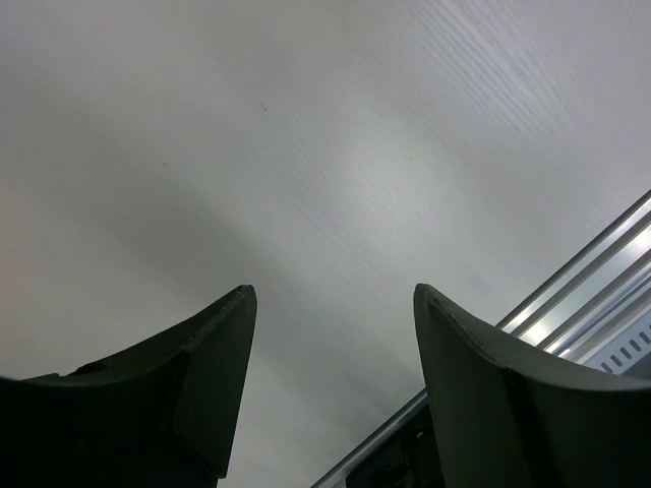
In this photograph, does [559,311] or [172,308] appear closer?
[172,308]

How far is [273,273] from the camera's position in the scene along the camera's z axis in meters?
0.329

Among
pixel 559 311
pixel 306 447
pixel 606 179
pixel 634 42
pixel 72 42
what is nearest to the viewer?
pixel 72 42

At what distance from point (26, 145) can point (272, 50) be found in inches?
7.53

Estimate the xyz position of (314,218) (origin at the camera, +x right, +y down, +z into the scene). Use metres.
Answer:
(-0.013, -0.021, 0.316)

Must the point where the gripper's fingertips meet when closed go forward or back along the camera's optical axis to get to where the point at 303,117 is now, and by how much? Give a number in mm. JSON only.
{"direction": "forward", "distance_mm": 142}

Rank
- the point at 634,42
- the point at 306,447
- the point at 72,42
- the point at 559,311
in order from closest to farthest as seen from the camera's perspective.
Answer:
the point at 72,42 < the point at 634,42 < the point at 559,311 < the point at 306,447

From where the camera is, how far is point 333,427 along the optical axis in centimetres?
38.3

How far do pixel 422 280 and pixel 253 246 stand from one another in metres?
0.144

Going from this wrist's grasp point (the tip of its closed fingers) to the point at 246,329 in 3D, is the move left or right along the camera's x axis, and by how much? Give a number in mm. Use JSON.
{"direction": "left", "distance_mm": 30}

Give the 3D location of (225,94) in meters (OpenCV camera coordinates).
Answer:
(-0.076, -0.108, 0.283)

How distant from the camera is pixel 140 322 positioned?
335 mm

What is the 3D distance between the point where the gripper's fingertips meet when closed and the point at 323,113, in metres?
0.183

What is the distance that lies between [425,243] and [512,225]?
0.074 metres

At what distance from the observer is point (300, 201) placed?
31.1 cm

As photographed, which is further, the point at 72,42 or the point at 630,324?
the point at 630,324

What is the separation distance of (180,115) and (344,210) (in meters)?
0.140

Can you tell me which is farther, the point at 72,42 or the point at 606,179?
the point at 606,179

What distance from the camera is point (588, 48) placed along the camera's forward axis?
289mm

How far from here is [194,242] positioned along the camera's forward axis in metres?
0.316

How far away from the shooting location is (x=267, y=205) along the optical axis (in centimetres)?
31.1

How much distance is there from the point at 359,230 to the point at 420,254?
5.6cm

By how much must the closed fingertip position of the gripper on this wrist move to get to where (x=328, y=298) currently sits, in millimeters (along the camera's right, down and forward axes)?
(-3, 27, 190)

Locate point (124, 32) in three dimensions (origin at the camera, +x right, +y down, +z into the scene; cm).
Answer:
(-14.0, -14.5, 26.7)

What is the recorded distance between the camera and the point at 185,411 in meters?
0.083

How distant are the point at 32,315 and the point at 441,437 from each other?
35.3 centimetres

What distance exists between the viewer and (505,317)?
1.174 ft
